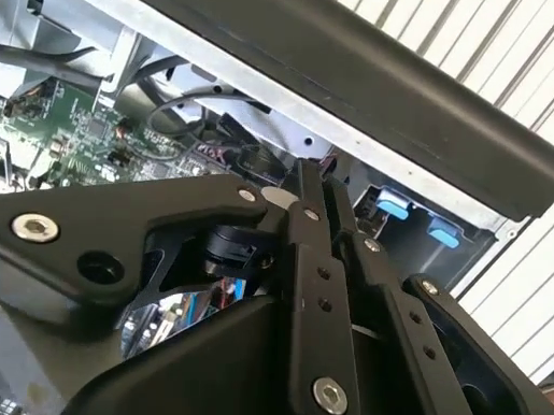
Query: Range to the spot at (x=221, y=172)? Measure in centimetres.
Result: 35.7 cm
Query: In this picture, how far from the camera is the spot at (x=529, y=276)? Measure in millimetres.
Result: 398 mm
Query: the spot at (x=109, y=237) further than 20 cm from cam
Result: no
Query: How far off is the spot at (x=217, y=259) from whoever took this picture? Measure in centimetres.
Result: 11.2 cm
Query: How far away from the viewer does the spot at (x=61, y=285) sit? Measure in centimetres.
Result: 6.6 cm
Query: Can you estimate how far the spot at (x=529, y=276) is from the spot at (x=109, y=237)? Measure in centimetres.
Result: 42.6 cm
